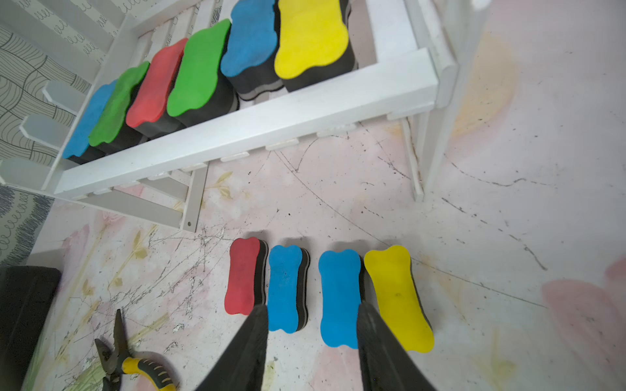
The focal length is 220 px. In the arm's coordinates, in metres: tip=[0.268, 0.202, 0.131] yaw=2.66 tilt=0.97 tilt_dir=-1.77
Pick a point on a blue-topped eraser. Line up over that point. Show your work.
Blue-topped eraser: at (288, 314)
Going straight down, the gripper lands at: (360, 311)
Gap right in the image ≈ -0.061 m
Gap up in the image ≈ -0.004 m
Image right, in the arm's axes = (cos(yaw), sin(yaw)) = (cos(2.66), sin(2.66)) = (-0.886, 0.463)
Image up, in the arm's axes = (-sin(yaw), cos(yaw)) = (-0.463, -0.886)
Move = gap right × image right + gap up × image up = -0.061 × (-0.886, 0.463) + (-0.004) × (-0.463, -0.886) = (0.056, -0.025) m
New position = tip + move = (0.268, 0.202) + (0.056, -0.025) = (0.324, 0.177) m
Length of the move = √(0.056² + (-0.025)²) = 0.061 m
Lined up to begin with (within 0.02 m)? 0.061 ≥ 0.02, so no
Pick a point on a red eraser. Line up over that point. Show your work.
Red eraser: at (248, 250)
Going straight down, the gripper lands at: (360, 311)
Gap right in the image ≈ -0.111 m
Gap up in the image ≈ 0.053 m
Image right, in the arm's axes = (cos(yaw), sin(yaw)) = (cos(2.66), sin(2.66)) = (-0.886, 0.463)
Image up, in the arm's axes = (-sin(yaw), cos(yaw)) = (-0.463, -0.886)
Move = gap right × image right + gap up × image up = -0.111 × (-0.886, 0.463) + 0.053 × (-0.463, -0.886) = (0.074, -0.098) m
New position = tip + move = (0.268, 0.202) + (0.074, -0.098) = (0.342, 0.104) m
Length of the move = √(0.074² + (-0.098)²) = 0.123 m
Lined up to begin with (within 0.02 m)? 0.123 ≥ 0.02, so no
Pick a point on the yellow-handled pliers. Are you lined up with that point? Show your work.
Yellow-handled pliers: at (118, 363)
Going straight down, the gripper lands at: (360, 311)
Gap right in the image ≈ -0.283 m
Gap up in the image ≈ -0.057 m
Image right, in the arm's axes = (cos(yaw), sin(yaw)) = (cos(2.66), sin(2.66)) = (-0.886, 0.463)
Image up, in the arm's axes = (-sin(yaw), cos(yaw)) = (-0.463, -0.886)
Move = gap right × image right + gap up × image up = -0.283 × (-0.886, 0.463) + (-0.057) × (-0.463, -0.886) = (0.277, -0.081) m
New position = tip + move = (0.268, 0.202) + (0.277, -0.081) = (0.545, 0.121) m
Length of the move = √(0.277² + (-0.081)²) = 0.289 m
Lined up (within 0.02 m)? 0.289 ≥ 0.02, so no
